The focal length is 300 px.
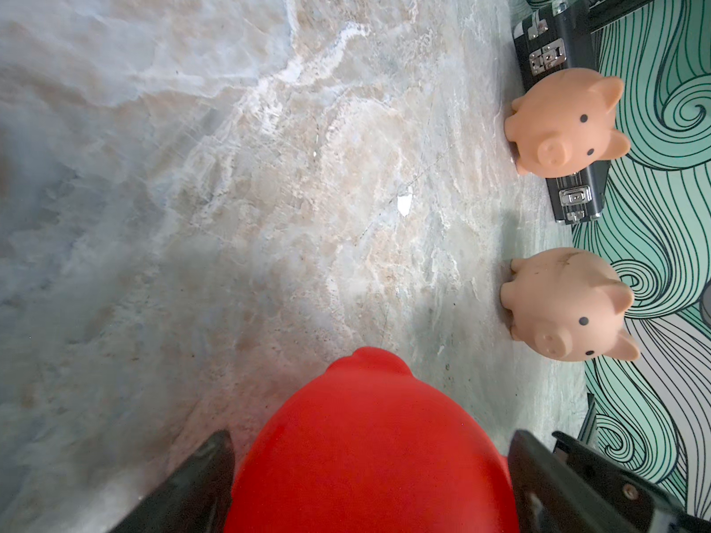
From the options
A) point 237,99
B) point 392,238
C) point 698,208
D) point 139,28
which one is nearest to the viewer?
point 139,28

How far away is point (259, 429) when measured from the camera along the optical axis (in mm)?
133

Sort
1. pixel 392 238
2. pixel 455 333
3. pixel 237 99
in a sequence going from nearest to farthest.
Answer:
1. pixel 237 99
2. pixel 392 238
3. pixel 455 333

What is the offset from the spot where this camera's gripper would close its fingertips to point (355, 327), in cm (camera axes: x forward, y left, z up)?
(8.2, 0.3, 1.8)

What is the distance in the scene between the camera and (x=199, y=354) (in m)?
0.12

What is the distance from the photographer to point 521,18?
1.435ft

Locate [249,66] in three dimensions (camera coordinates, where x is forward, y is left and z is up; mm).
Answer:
(143, 49, 87)

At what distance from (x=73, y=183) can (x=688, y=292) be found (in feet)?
2.80

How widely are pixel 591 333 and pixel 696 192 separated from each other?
1.673 feet

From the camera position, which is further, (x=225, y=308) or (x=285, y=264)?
(x=285, y=264)

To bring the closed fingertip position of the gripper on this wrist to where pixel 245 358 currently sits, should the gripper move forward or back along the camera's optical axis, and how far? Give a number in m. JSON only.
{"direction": "forward", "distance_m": 0.037}

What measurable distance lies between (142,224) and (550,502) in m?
0.15

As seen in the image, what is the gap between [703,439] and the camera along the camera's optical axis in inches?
21.47

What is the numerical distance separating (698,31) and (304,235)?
2.598ft

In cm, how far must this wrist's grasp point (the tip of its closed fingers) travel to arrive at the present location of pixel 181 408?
7.2

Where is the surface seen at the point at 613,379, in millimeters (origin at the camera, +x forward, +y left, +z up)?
(636, -575, -236)

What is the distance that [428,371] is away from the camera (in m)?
0.22

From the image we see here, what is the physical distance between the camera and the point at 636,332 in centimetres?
60.1

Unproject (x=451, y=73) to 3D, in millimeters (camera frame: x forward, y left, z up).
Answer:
(279, -91, 169)

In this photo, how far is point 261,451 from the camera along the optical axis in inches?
3.44

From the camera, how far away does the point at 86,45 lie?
0.10m

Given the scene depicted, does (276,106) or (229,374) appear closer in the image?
(229,374)

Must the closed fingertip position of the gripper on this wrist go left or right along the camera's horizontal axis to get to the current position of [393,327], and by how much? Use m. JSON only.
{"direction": "right", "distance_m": 0.022}

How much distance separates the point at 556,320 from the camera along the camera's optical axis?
281mm

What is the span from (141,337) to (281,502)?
0.240 ft

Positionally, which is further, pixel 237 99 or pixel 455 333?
pixel 455 333

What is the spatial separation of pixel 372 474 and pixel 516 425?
0.33m
